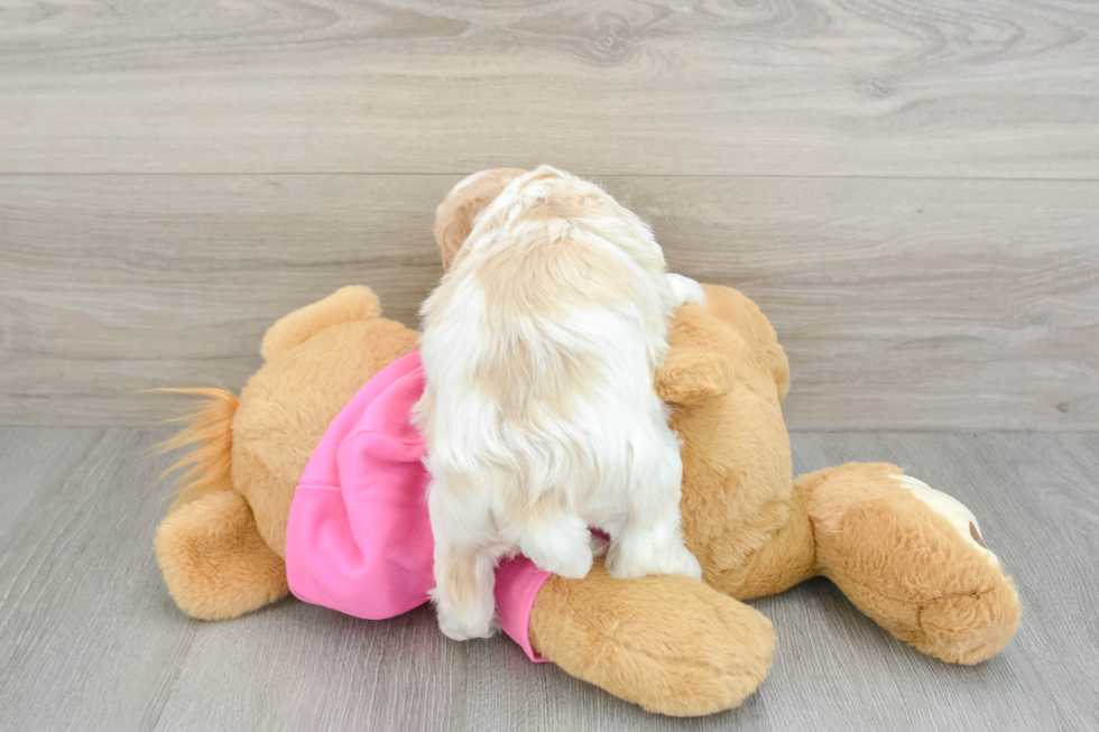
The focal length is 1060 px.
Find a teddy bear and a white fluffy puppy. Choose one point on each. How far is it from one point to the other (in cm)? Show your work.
Teddy bear: at (606, 615), depth ~ 56.5 cm
White fluffy puppy: at (546, 388), depth ~ 52.0 cm
Gap across the image ~ 12.7 cm
Depth gap = 56.5 - 52.0 = 4.5 cm
Distance = sqrt(gap across the image**2 + depth gap**2) = sqrt(12.7**2 + 4.5**2) = 13.5 cm
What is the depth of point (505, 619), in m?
0.603
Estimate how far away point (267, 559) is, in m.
0.657
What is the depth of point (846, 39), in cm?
70.1
